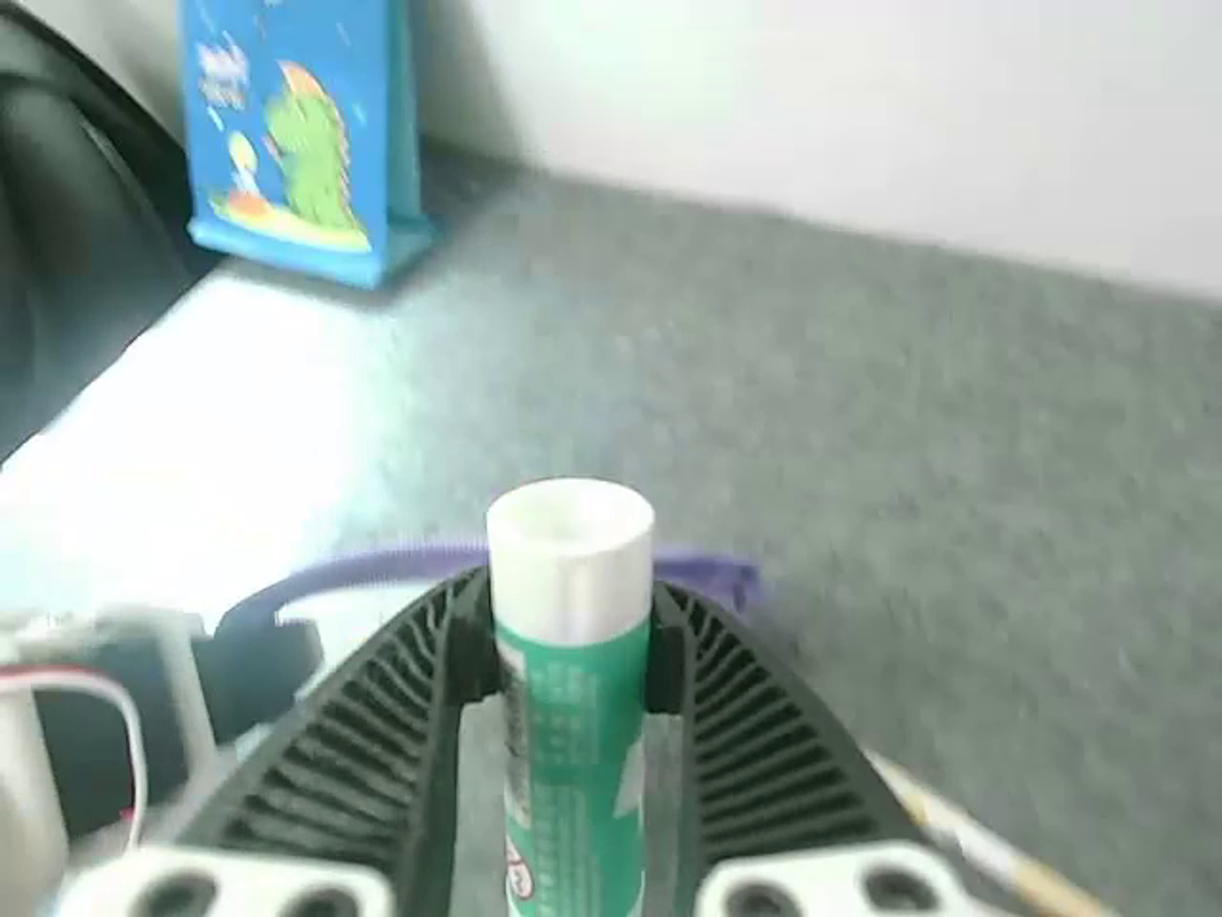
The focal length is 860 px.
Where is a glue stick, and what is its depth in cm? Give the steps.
Position in the image: (568, 669)
Edges: (505, 697), (644, 697)
Span in pixels = 644 - 505 = 139 px
Physical span ≈ 2.0 cm
Depth = focal length · physical span / span in pixels = 860 · 2.0 / 139 = 12.4 cm
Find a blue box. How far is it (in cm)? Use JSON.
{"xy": [302, 134], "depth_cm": 59.2}
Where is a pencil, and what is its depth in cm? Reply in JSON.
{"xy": [974, 841], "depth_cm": 31.4}
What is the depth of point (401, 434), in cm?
51.9
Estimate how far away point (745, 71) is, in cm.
49.8
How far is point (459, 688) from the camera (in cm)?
11.7
